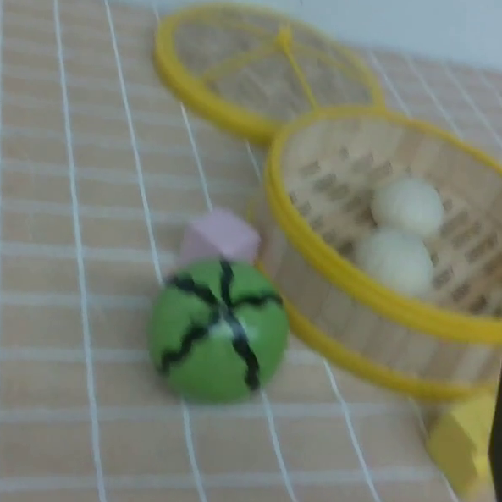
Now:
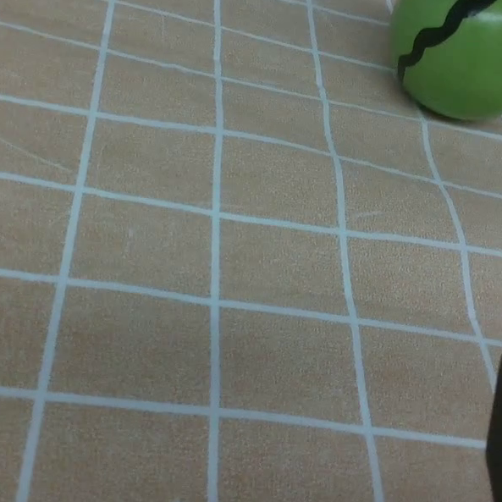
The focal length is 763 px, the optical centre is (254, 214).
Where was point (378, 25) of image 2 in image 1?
[147, 310]
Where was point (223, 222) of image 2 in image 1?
out of view
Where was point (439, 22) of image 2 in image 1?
[176, 346]
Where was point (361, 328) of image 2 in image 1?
out of view
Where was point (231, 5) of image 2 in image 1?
[9, 322]
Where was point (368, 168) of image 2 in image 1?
[133, 483]
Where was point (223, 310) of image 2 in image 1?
out of view
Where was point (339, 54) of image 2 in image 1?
[111, 351]
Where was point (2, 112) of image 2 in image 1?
out of view
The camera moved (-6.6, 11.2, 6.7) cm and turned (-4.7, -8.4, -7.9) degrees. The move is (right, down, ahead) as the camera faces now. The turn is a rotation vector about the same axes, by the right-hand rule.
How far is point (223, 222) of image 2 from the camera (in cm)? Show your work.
Match in image 1: out of view, so can't triangulate
Depth ≈ 27.3 cm
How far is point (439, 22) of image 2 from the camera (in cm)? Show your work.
Match in image 1: (176, 346)
Lens distortion: small
With the camera's turn undone = (176, 346) rotated by (4.7, 8.4, 7.9) degrees = (275, 278)
Shift in y = 278 − 22 = 256 px
Pixels from centre = 278 − 214 = 64 px
Depth = (focal length × move down − pixels from centre × move ahead) ÷ shift = (763 × 11.2 − 64 × 6.7) ÷ 256 = (8545.6 − 428.8) ÷ 256 = 8116.8 ÷ 256 = 31.7 cm
